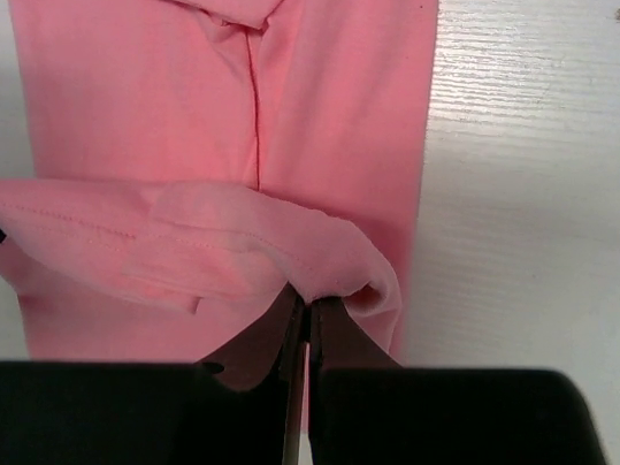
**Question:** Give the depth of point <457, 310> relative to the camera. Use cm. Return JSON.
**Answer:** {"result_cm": 21.4}

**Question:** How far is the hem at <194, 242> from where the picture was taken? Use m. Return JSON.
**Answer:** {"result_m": 0.168}

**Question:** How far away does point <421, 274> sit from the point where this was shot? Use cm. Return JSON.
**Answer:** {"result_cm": 21.5}

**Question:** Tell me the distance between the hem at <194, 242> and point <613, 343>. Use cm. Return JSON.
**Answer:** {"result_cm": 19.1}

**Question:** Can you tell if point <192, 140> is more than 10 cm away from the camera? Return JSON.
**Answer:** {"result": true}

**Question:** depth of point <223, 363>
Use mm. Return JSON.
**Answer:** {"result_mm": 78}

